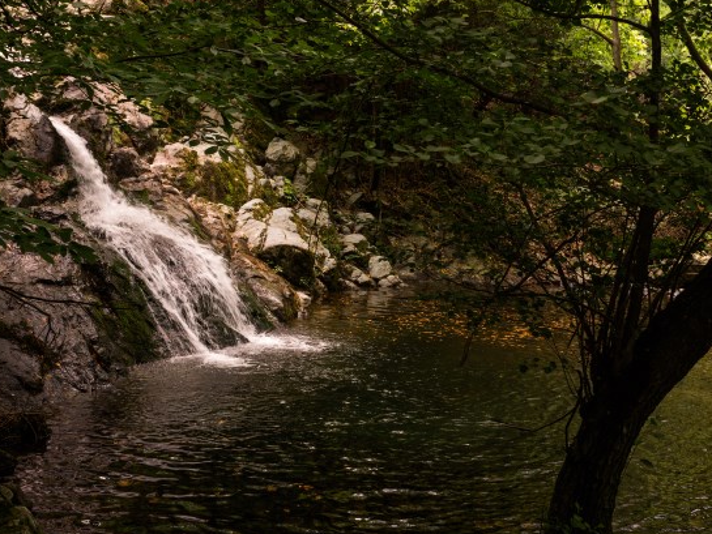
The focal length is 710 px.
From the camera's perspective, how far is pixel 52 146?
16.5 metres

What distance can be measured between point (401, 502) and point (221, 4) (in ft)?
20.3

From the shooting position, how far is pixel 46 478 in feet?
26.6

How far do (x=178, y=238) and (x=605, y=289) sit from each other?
13.8 metres

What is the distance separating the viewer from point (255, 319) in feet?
59.3

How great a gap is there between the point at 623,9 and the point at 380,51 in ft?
28.2

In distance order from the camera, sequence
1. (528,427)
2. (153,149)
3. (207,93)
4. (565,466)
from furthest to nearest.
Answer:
(153,149) > (528,427) > (565,466) > (207,93)

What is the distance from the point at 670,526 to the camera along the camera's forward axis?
8777 millimetres

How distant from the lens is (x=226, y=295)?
1769cm

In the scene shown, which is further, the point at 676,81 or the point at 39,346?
the point at 39,346

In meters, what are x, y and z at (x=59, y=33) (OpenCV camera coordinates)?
(-2.29, -1.80, 5.33)

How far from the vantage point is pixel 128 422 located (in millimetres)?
10408

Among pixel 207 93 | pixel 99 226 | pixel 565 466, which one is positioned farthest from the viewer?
pixel 99 226

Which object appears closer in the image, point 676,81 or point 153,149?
point 676,81

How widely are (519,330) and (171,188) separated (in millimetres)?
10737

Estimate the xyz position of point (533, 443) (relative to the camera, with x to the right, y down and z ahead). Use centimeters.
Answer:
(279, 280, 1155)

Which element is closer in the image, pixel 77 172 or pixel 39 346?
pixel 39 346

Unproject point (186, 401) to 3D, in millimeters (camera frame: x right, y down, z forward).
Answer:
(-2867, 2269, 11709)

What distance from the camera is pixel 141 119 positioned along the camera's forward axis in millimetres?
21231

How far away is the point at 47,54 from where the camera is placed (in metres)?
4.75

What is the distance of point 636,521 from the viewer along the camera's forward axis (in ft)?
29.0

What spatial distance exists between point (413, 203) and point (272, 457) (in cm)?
476

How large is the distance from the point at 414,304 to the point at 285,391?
1084 cm
